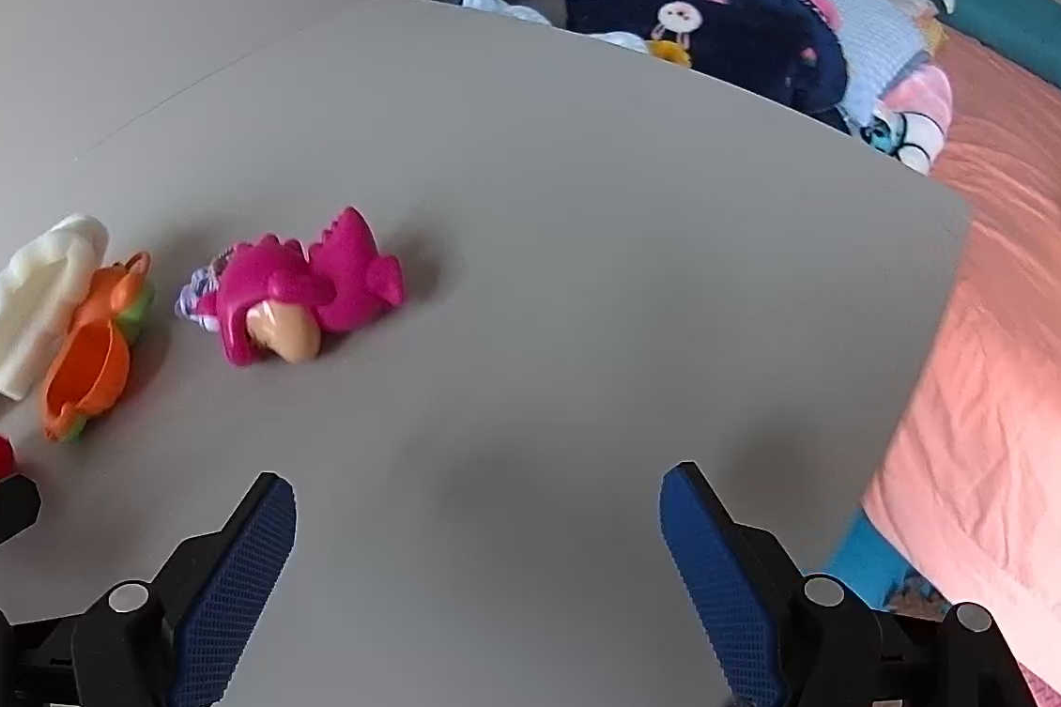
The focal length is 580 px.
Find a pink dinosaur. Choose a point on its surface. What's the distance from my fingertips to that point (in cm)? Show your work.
Where the fingertips would meet: pixel (481, 488), depth ~ 12.9 cm
Pink dinosaur: pixel (299, 299), depth ~ 17.2 cm
Ahead = object depth - fingertip depth = 17.2 - 12.9 = 4.3 cm
Right of the fingertips ~ -5.6 cm
Down from the fingertips ~ -4.6 cm
Distance = sqrt(ahead**2 + right**2 + down**2) = sqrt(4.3**2 + (-5.6)**2 + (-4.6)**2) = 8.4 cm
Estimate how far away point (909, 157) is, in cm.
57.5
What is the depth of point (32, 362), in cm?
17.9
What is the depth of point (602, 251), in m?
0.211
